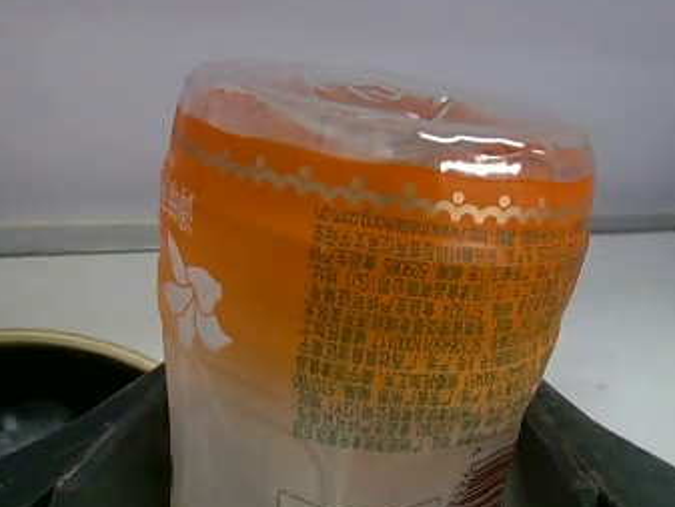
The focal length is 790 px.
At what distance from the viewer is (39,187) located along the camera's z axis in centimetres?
61.2

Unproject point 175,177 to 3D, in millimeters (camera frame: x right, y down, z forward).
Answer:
(-19, -9, 95)

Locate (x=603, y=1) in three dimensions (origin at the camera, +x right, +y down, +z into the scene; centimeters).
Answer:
(20.0, -18.9, 58.6)

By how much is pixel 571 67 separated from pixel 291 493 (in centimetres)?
61.0

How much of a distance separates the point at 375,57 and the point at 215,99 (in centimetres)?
50.6

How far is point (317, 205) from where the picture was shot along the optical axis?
0.084 meters

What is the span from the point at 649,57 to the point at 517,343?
63.5cm

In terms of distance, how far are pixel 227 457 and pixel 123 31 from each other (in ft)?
1.498

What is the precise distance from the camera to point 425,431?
0.304ft

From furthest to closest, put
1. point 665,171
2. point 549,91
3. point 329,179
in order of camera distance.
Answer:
point 665,171 > point 549,91 > point 329,179

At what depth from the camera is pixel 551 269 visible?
0.313ft

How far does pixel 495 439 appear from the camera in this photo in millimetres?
102

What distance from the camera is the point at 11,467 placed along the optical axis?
94mm

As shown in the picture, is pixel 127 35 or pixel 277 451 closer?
pixel 277 451

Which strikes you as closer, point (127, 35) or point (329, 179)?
point (329, 179)

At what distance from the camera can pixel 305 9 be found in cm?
52.7

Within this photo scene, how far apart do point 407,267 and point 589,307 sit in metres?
0.795

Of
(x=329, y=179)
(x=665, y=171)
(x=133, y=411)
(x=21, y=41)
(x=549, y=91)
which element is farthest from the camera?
(x=665, y=171)

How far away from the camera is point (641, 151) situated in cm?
78.3

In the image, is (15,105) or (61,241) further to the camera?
(61,241)

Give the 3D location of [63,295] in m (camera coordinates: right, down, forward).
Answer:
(-0.224, 0.035, 0.651)

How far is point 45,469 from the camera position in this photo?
0.091 meters

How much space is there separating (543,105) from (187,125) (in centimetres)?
62.7
